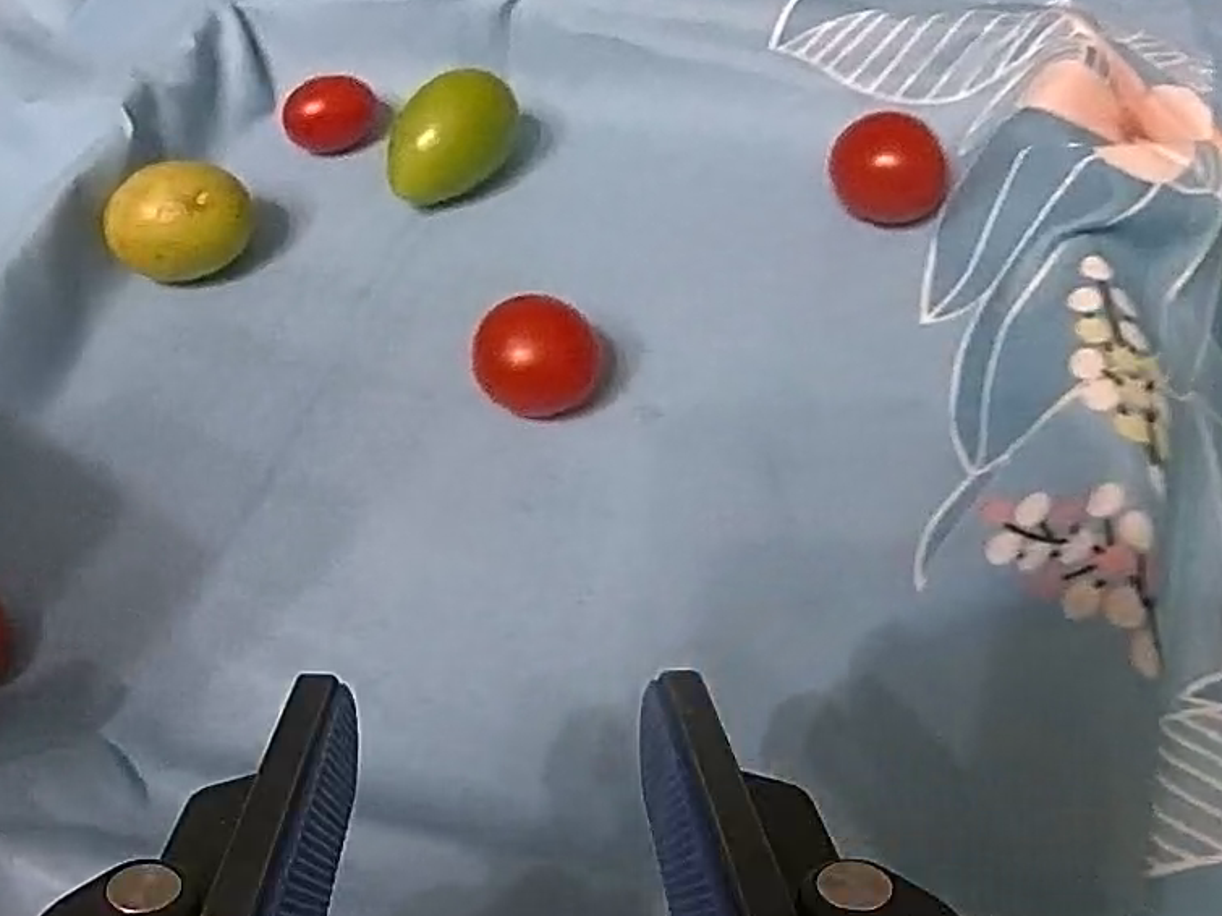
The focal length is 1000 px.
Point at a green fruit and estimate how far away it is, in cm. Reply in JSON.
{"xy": [452, 135], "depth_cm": 26.7}
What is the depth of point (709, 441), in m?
0.221
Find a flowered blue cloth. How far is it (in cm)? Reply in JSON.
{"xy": [920, 484], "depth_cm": 20.3}
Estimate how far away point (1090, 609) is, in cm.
14.7
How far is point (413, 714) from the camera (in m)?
0.190
